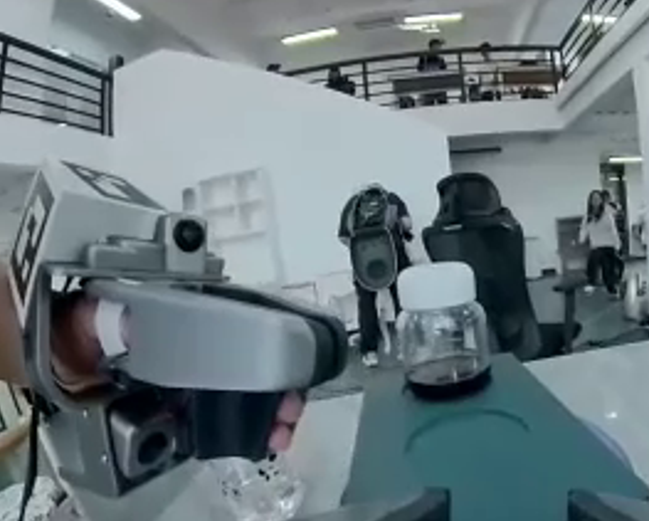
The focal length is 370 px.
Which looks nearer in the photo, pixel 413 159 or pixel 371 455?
pixel 371 455

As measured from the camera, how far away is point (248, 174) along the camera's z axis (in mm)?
4209

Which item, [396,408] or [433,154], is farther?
[433,154]

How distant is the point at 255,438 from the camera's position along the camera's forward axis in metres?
0.176

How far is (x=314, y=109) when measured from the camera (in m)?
4.049

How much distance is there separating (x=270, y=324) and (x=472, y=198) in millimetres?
1355

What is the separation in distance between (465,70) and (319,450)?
18.557 ft

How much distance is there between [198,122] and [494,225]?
388.7cm

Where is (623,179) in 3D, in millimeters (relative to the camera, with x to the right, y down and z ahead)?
(4424, -1478, 4483)

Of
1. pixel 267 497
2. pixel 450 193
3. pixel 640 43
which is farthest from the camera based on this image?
pixel 640 43

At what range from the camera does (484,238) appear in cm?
129.5

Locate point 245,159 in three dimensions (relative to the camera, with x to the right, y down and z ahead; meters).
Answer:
(-0.854, -1.047, 4.217)

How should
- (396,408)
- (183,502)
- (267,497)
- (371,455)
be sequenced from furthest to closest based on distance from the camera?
(183,502), (267,497), (396,408), (371,455)

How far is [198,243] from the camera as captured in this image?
0.756 feet

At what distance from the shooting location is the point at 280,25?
24.524 feet

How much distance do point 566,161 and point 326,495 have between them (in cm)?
589.8

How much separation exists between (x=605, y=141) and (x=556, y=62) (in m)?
1.469

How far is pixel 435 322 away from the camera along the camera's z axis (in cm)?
27.9

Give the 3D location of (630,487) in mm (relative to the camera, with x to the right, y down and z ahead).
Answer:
(136, 112, 115)

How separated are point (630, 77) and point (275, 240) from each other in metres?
3.949

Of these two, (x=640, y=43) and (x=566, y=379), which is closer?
(x=566, y=379)

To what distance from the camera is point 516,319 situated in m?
1.317

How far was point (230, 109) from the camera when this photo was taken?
422.1 cm
